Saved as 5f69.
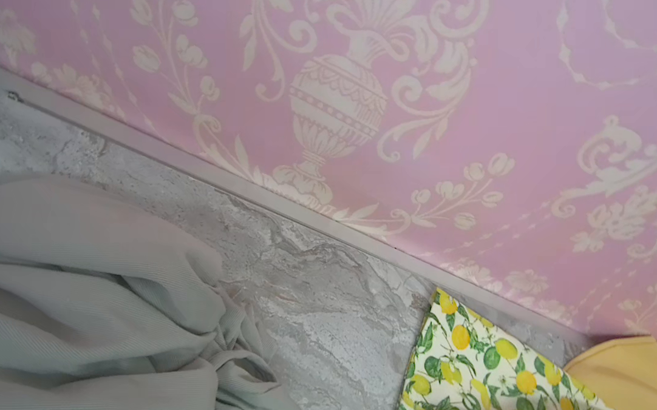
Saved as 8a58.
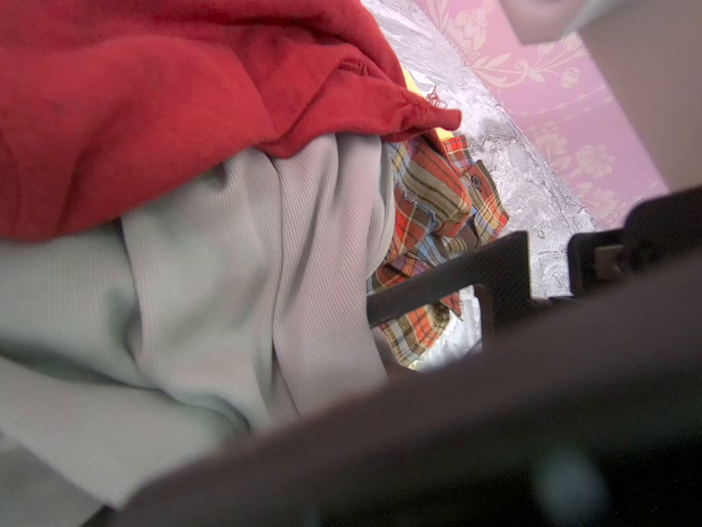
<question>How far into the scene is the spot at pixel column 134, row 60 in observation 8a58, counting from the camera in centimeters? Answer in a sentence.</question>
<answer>That's 7.3 centimetres.</answer>
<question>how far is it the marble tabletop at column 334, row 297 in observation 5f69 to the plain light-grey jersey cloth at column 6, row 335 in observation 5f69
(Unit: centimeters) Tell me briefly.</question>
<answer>About 23.5 centimetres, straight-line.</answer>
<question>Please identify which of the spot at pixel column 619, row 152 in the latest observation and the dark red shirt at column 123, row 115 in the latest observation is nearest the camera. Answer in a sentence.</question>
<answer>The dark red shirt at column 123, row 115 in the latest observation is closer to the camera.</answer>
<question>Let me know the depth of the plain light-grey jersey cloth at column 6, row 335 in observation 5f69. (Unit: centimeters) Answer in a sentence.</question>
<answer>It's about 20.8 centimetres away.</answer>
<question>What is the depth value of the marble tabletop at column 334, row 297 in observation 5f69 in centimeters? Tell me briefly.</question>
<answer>About 38.1 centimetres from the camera.</answer>
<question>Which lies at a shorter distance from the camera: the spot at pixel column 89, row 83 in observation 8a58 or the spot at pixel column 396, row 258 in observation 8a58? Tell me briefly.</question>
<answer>the spot at pixel column 89, row 83 in observation 8a58</answer>
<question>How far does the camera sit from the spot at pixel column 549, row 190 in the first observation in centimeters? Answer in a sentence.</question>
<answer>That's 36.1 centimetres.</answer>
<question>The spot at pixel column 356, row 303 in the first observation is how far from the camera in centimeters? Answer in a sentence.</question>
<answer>Its depth is about 38.6 centimetres.</answer>
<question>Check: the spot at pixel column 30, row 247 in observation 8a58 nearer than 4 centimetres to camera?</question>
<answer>No.</answer>
